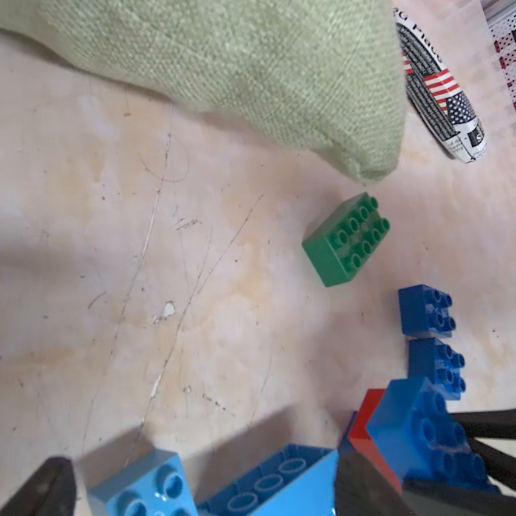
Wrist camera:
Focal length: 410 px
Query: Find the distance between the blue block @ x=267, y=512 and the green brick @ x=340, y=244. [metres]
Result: 0.140
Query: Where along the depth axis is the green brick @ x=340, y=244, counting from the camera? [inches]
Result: 9.5
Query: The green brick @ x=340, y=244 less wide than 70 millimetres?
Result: yes
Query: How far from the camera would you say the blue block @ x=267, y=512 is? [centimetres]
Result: 15.9
